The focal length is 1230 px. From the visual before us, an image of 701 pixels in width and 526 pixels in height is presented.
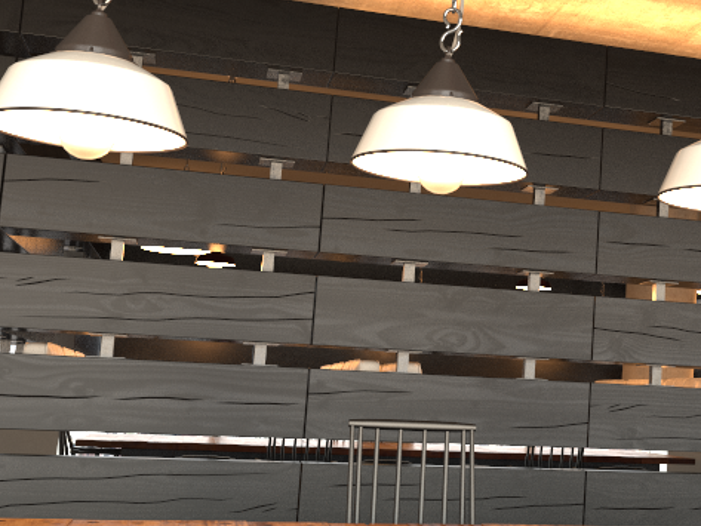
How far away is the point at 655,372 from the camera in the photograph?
18.2 ft

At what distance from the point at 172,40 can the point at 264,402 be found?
5.01 feet

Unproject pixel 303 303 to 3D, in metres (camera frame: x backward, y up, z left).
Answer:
(-5.28, -0.16, 0.17)

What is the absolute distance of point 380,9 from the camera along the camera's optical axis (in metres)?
6.55

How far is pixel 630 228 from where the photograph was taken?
215 inches

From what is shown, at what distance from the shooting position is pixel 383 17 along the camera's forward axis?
543cm

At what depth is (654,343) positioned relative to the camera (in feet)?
17.8

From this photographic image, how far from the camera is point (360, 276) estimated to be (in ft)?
36.6

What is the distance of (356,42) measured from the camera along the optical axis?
213 inches

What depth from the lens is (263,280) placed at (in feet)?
17.3

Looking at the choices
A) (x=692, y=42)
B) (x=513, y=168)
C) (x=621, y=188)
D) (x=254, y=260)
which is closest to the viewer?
(x=513, y=168)

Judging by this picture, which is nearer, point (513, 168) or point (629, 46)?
point (513, 168)

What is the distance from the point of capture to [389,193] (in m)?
5.36

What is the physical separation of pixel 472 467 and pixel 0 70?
2.78 meters

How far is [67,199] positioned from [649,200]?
2497 millimetres

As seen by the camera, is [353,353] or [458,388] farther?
[353,353]

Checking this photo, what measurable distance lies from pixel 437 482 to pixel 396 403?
1.24ft

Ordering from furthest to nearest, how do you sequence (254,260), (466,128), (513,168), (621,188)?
(254,260) → (621,188) → (513,168) → (466,128)

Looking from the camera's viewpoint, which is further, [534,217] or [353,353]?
[353,353]

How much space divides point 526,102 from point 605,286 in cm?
611

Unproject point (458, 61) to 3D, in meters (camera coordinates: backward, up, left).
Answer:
(-5.45, 0.89, -0.48)

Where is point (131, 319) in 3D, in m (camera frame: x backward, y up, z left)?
(-5.20, -0.22, 0.83)

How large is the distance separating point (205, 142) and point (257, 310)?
719 mm
